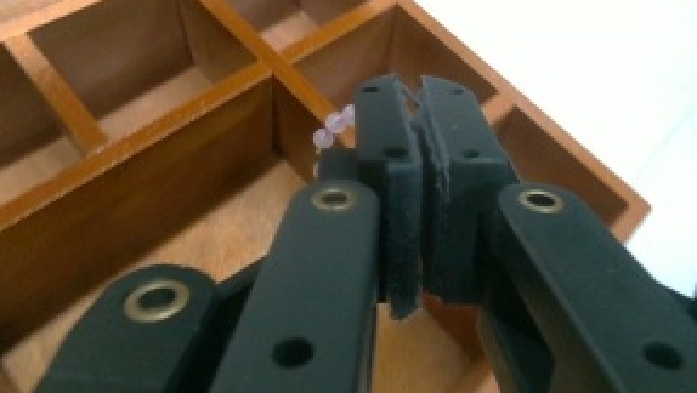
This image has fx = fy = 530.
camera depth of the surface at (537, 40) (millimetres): 284
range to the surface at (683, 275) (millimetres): 226
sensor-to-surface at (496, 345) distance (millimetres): 85
